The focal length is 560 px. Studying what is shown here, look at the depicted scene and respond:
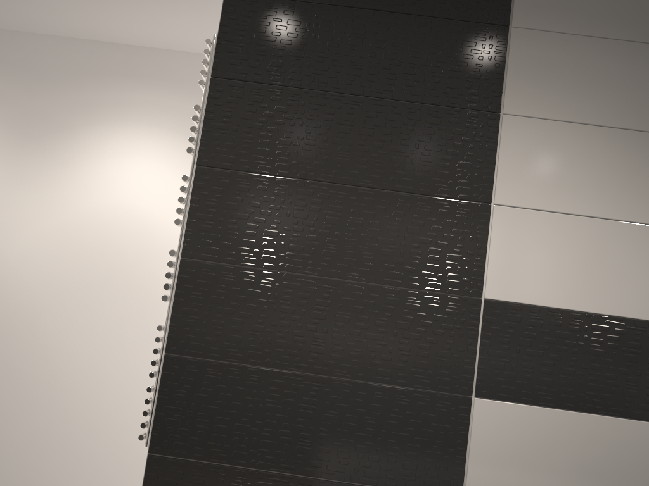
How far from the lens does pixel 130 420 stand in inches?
108

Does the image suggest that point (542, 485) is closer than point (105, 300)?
Yes

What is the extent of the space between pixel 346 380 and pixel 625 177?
3.34ft

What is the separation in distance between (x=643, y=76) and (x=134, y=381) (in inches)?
98.8

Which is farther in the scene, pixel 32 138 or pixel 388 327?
pixel 32 138

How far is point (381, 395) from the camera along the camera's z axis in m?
1.60

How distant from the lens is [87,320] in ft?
9.25

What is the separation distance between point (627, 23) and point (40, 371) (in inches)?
114

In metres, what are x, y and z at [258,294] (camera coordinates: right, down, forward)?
(-0.19, 0.20, 1.64)

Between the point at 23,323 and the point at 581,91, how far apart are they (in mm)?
2704

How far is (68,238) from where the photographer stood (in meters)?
2.87

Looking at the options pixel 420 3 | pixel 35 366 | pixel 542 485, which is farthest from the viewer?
pixel 35 366

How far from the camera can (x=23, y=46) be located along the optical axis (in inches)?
118

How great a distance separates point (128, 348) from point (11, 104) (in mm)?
1438

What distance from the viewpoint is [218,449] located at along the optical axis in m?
1.59

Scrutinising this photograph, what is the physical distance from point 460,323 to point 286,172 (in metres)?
0.67

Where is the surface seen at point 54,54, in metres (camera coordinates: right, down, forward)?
(-1.44, -0.91, 3.00)

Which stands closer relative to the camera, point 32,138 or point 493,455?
point 493,455

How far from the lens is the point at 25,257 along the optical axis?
2862mm

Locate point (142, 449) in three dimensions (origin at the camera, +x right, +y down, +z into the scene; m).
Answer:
(-0.88, 1.10, 2.74)

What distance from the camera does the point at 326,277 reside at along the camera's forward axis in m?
1.65

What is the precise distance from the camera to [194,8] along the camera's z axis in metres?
2.49

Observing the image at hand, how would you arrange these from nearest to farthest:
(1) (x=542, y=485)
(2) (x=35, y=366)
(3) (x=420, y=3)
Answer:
1. (1) (x=542, y=485)
2. (3) (x=420, y=3)
3. (2) (x=35, y=366)
